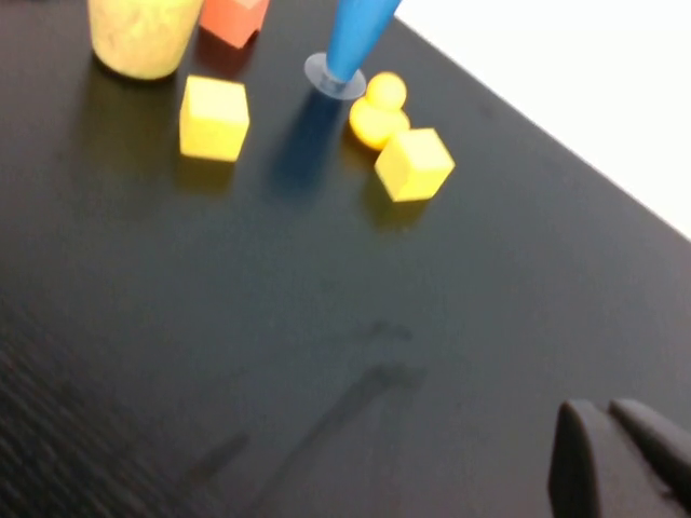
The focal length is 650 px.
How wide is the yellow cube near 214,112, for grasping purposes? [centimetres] Close to 4.3 centimetres.
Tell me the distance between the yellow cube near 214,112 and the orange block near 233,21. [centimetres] I'd say 12.7 centimetres.
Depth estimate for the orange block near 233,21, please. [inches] That's 19.5 inches.
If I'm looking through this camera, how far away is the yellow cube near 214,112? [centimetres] The yellow cube near 214,112 sits about 40.6 centimetres away.
